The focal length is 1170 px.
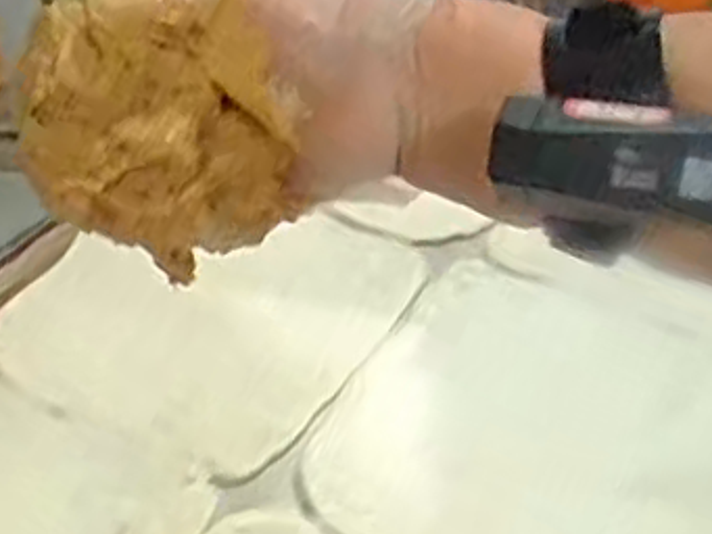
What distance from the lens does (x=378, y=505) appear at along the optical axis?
1.615 feet

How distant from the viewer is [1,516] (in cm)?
49.2

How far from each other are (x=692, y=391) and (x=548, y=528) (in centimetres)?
10.6

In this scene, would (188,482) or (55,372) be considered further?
(55,372)

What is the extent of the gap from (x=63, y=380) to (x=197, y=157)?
0.222 m

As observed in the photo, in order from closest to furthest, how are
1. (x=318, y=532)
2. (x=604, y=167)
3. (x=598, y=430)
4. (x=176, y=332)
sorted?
(x=604, y=167) → (x=318, y=532) → (x=598, y=430) → (x=176, y=332)

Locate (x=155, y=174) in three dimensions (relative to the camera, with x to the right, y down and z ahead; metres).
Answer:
(-0.064, -0.029, 0.368)

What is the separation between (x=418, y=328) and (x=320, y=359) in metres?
0.052

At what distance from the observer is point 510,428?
1.737 feet

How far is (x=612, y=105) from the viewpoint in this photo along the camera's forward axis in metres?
0.341

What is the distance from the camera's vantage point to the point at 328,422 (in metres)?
0.526

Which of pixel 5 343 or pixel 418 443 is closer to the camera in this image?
pixel 418 443

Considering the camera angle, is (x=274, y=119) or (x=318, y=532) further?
(x=318, y=532)

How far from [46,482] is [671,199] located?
0.304 m

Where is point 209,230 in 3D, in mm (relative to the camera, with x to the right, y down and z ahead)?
(-48, -12, 386)

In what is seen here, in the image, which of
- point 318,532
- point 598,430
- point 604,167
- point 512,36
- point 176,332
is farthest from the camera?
point 176,332

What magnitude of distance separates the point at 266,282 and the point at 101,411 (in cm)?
11.9

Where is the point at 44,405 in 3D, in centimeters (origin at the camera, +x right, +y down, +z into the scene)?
(-14.6, 6.5, 54.3)

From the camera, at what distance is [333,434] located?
520 millimetres

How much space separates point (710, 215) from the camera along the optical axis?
335mm

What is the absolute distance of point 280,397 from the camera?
1.777 feet

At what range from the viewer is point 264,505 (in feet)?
1.603

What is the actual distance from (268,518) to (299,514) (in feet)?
0.043
